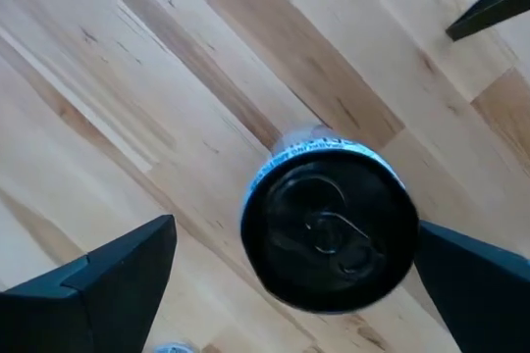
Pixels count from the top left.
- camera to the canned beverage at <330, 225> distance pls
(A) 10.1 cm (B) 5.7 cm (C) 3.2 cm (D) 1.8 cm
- (A) 10.1 cm
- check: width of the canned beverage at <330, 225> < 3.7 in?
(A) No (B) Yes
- (B) Yes
